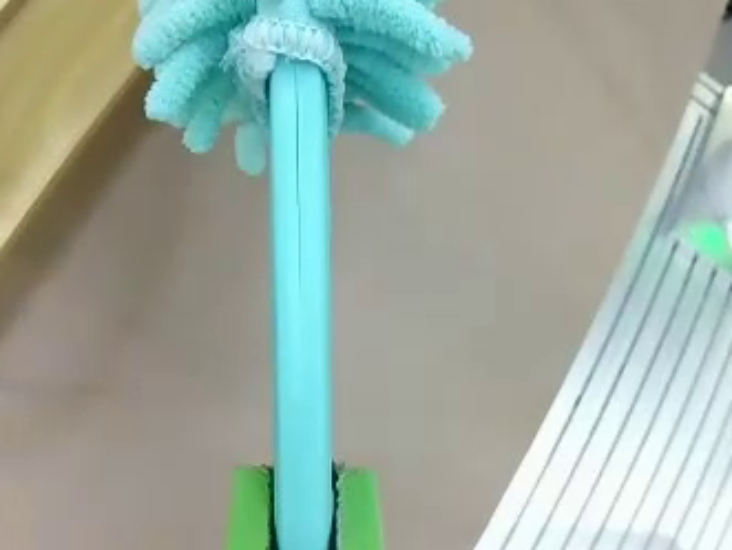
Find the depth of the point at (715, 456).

Approximately 33.2in.

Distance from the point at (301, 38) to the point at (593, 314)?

Close to 24.1in.

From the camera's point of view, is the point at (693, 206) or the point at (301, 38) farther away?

The point at (693, 206) lies farther out.

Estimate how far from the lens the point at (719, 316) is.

It's about 34.7in away.

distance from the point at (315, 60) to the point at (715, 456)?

Best guess: 33.9in.

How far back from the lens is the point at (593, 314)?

Looks like 27.2in.

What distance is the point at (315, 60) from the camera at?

Roughly 4.8in.

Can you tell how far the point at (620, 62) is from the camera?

The depth is 30.0in.

